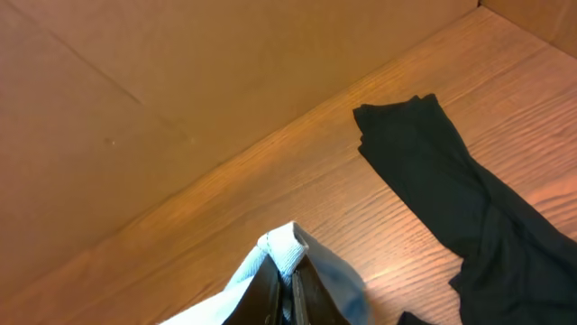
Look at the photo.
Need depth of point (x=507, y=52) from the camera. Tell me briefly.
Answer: About 54.6 centimeters.
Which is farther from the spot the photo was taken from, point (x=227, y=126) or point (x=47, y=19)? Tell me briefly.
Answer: Looks like point (x=227, y=126).
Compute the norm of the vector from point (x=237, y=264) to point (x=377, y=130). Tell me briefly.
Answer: Looks like 38.1 centimeters.
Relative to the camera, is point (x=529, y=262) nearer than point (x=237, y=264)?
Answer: yep
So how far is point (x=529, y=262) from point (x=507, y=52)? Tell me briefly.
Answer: Best guess: 38.8 centimeters.
